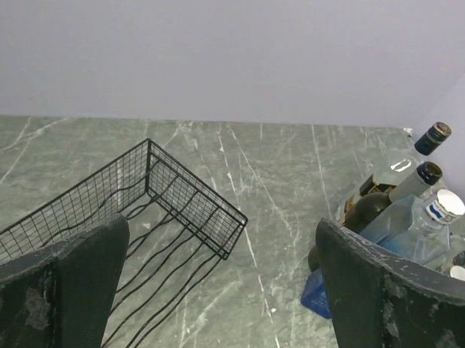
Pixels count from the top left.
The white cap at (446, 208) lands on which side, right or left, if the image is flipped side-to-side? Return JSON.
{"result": "left"}

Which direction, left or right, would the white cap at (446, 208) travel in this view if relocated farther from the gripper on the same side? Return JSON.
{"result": "right"}

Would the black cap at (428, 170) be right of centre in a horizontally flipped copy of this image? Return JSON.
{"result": "no"}

